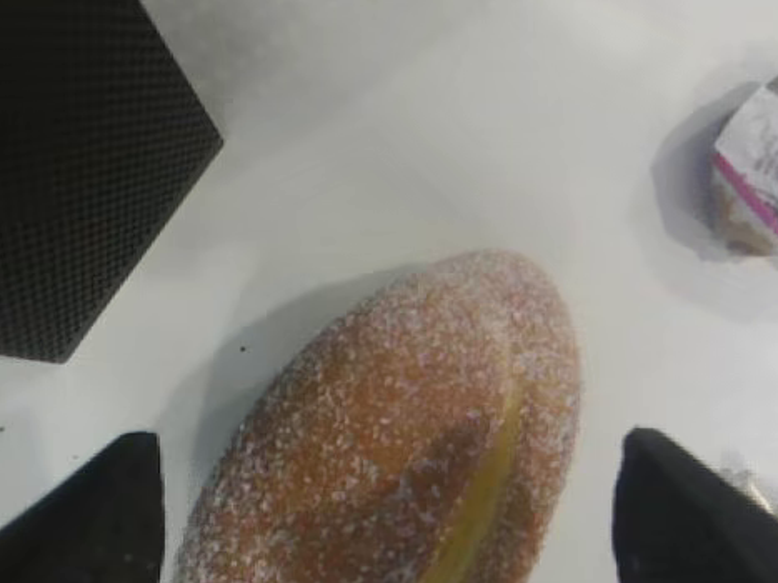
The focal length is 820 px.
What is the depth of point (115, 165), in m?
0.168
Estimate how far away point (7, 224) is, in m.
0.144
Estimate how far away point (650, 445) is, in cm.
11.1
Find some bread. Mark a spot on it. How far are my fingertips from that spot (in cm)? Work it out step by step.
Where the fingertips would meet: pixel (389, 488), depth ~ 12.0 cm
Bread: pixel (367, 525), depth ~ 14.1 cm
Forward = object depth - fingertip depth = 14.1 - 12.0 = 2.1 cm
Right of the fingertips ~ -0.4 cm
Down from the fingertips ~ 1.2 cm
Straight-line distance = sqrt(forward**2 + right**2 + down**2) = sqrt(2.1**2 + (-0.4)**2 + 1.2**2) = 2.5 cm
